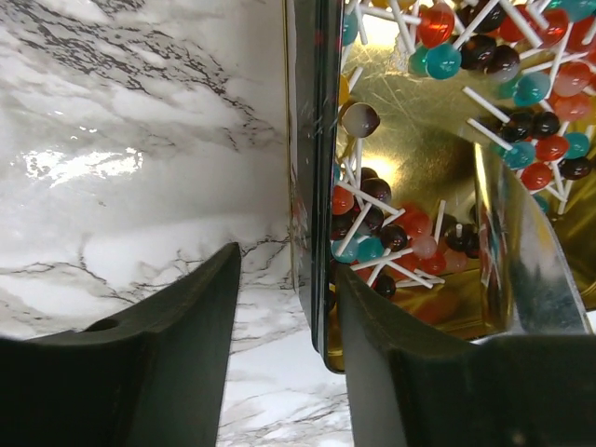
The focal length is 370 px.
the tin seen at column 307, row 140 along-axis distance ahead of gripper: 1.9cm
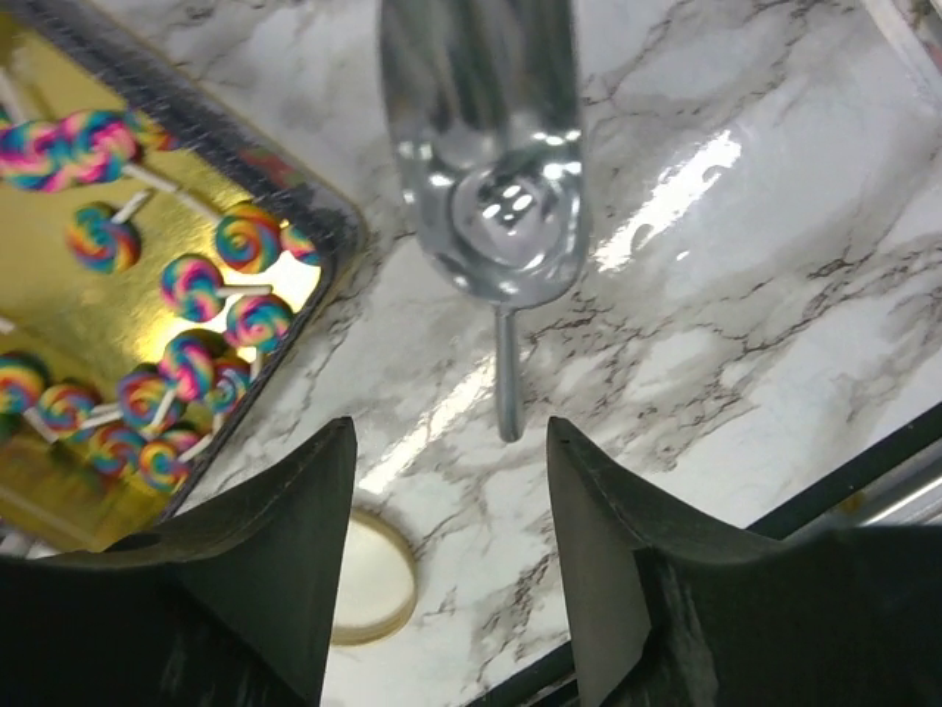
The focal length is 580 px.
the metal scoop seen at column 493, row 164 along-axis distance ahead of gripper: 9.1cm
